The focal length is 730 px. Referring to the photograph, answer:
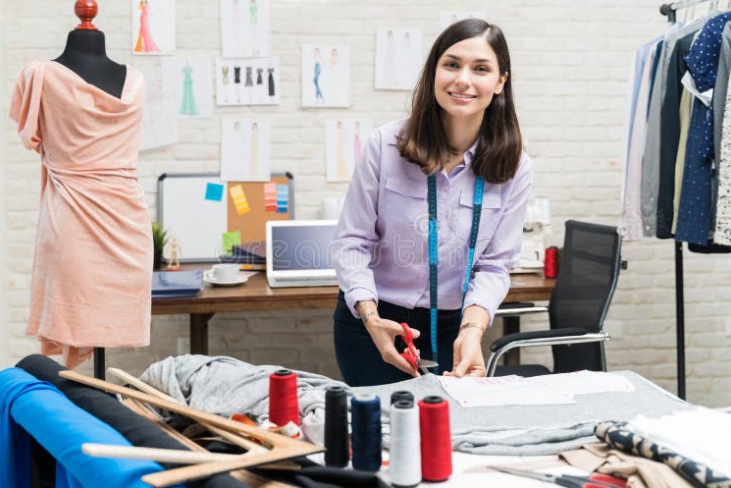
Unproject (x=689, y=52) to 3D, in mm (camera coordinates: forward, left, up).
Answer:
(2992, -1329, 786)

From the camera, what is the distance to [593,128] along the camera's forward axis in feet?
12.6

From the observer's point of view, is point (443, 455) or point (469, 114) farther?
point (469, 114)

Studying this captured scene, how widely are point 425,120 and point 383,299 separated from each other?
1.66 ft

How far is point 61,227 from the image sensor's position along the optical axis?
2.51m

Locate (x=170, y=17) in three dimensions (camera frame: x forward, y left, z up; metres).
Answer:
(3.52, 0.94, 1.10)

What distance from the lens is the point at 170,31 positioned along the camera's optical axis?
3523mm

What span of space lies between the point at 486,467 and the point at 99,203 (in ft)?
5.85

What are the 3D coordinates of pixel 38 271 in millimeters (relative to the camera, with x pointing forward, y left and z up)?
(2561, 1148, -97)

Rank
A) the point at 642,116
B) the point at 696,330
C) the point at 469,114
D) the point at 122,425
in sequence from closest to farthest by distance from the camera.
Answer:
the point at 122,425 < the point at 469,114 < the point at 642,116 < the point at 696,330

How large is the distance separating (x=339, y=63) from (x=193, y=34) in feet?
2.36

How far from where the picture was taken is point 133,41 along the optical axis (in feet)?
11.5

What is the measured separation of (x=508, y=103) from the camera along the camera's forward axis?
6.55 feet

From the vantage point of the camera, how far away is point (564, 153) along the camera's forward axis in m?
3.82

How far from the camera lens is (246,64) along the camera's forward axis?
359 cm

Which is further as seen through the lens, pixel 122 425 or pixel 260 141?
pixel 260 141

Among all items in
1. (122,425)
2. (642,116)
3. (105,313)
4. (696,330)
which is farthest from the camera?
(696,330)

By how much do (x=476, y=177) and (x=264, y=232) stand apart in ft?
6.11

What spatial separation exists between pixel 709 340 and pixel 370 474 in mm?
3542

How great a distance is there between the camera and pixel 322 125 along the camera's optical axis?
3672mm

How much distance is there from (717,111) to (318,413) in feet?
7.35

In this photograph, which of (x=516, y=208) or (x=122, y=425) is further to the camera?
(x=516, y=208)

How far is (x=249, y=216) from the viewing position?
364cm
